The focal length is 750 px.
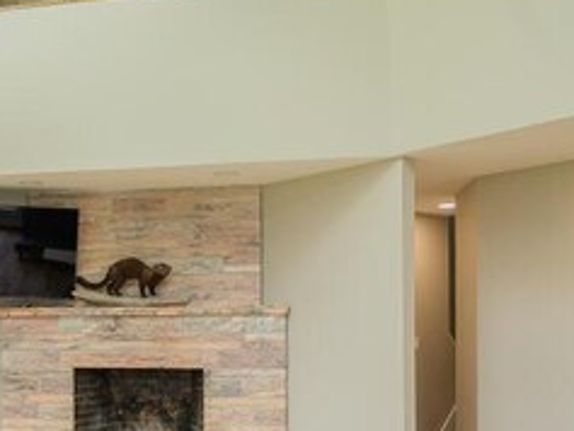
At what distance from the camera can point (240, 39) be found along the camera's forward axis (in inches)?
197

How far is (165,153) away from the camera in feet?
16.2

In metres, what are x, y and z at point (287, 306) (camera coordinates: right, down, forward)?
(-0.02, 0.66, 5.45)

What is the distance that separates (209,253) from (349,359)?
140 centimetres

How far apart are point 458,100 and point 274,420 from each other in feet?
7.92

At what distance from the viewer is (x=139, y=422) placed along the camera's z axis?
19.2ft

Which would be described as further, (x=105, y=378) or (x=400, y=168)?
(x=105, y=378)

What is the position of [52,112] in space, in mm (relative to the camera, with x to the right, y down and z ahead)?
(-1597, -699, 5025)

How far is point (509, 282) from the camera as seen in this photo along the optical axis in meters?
5.54

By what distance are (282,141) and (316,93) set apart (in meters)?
0.35

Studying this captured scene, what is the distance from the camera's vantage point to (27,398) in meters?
5.33

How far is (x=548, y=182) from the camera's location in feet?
17.8

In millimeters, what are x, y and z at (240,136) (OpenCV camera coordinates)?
(-318, -484, 4926)

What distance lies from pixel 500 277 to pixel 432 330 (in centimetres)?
198

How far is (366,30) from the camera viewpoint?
195 inches

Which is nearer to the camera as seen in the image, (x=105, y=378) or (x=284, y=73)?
(x=284, y=73)

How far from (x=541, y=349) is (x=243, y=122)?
249 centimetres

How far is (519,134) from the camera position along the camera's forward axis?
176 inches

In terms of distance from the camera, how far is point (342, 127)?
4903mm

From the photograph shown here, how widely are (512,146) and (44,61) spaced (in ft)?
9.83
